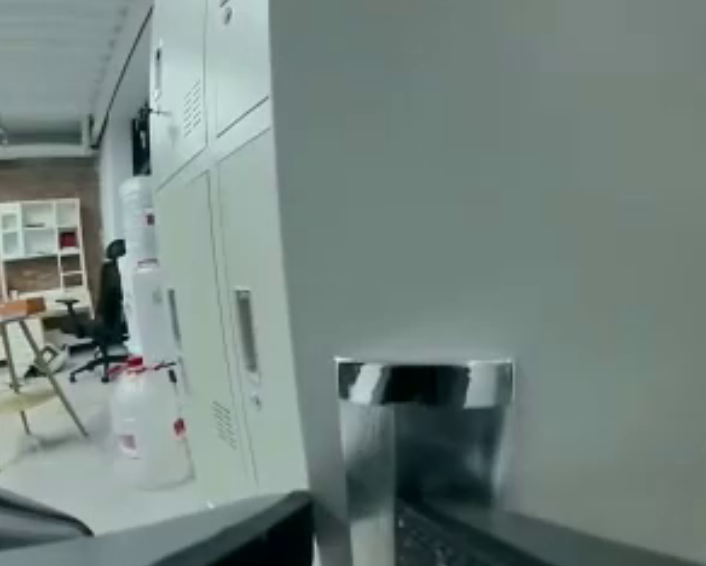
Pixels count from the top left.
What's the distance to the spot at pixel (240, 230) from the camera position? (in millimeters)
369 millimeters
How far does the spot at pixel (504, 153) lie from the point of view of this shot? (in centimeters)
8 centimeters
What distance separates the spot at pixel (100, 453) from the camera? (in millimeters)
1495 millimeters
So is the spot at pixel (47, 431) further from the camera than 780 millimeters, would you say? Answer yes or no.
Yes
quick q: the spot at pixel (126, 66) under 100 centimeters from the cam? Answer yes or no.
No
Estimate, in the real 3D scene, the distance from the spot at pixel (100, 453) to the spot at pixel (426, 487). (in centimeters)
206 centimeters
